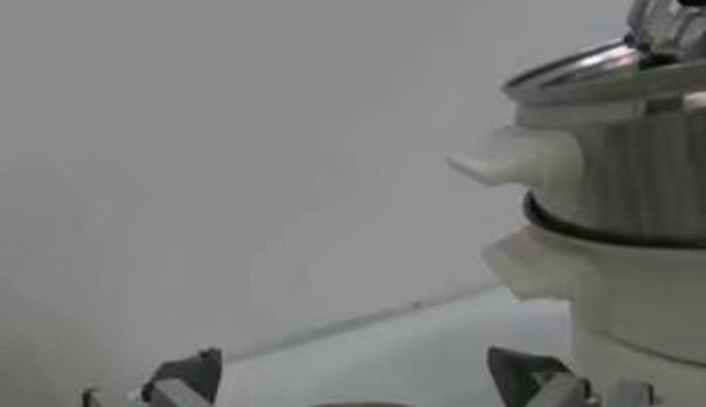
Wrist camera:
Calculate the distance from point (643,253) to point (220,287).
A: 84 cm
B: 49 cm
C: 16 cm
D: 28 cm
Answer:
B
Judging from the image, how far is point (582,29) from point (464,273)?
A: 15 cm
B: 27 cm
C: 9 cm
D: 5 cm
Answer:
B
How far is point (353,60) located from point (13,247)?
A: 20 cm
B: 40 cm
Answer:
B
